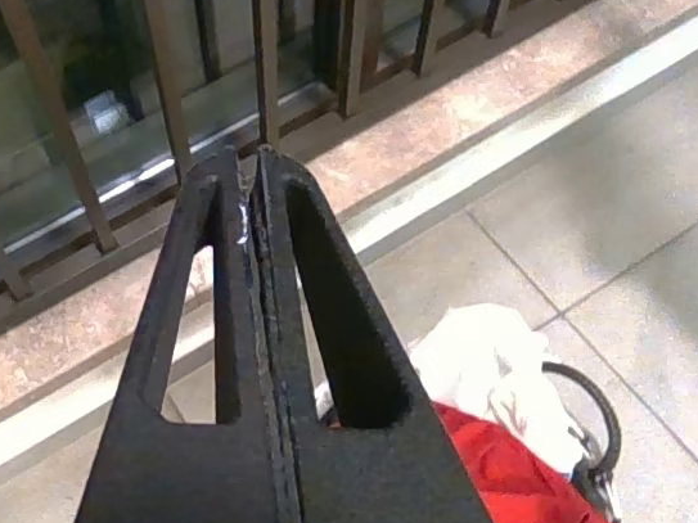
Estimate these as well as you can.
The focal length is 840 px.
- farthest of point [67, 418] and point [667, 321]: Point [667, 321]
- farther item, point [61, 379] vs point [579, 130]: Point [579, 130]
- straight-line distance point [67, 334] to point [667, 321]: 91.6 cm
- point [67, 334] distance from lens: 104.7 cm
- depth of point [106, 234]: 102.7 cm
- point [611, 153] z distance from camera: 154.1 cm
